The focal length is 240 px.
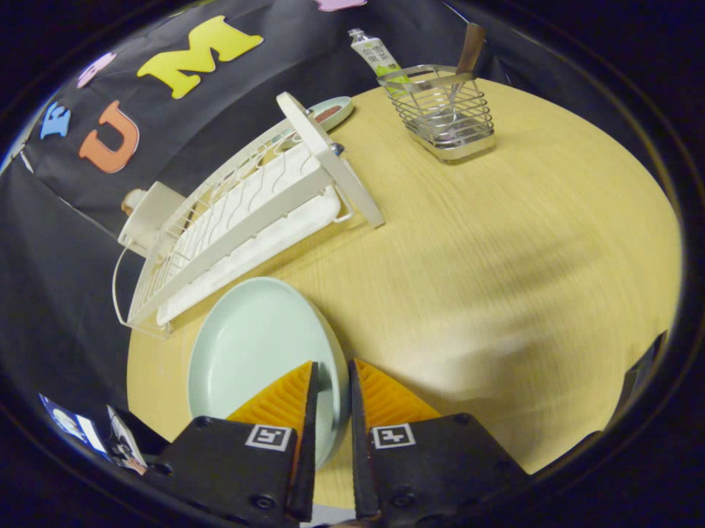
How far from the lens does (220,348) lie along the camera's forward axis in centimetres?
20.9

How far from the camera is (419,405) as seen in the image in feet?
0.276

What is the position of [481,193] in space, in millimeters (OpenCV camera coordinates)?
(118, -73, 182)

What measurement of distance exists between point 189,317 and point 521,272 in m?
0.416

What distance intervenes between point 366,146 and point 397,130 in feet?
0.197

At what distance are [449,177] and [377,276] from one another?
5.43 inches

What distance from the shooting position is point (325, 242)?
238mm

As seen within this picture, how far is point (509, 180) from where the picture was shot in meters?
0.172

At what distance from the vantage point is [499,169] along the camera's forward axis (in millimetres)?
182

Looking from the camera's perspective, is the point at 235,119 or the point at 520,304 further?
the point at 235,119

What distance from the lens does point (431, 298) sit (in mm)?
157

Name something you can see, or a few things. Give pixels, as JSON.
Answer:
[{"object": "pale green plate", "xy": [254, 352]}, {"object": "dish rack", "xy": [247, 213]}]

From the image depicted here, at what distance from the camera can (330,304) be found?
0.192 m

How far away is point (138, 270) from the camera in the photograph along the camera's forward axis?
73.7 cm

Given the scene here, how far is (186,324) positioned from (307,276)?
241 millimetres

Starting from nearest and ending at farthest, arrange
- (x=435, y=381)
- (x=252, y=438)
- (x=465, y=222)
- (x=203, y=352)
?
(x=252, y=438)
(x=435, y=381)
(x=465, y=222)
(x=203, y=352)

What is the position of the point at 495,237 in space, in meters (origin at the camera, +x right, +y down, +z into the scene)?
(0.110, -0.024, 0.157)

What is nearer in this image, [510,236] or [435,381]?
[435,381]
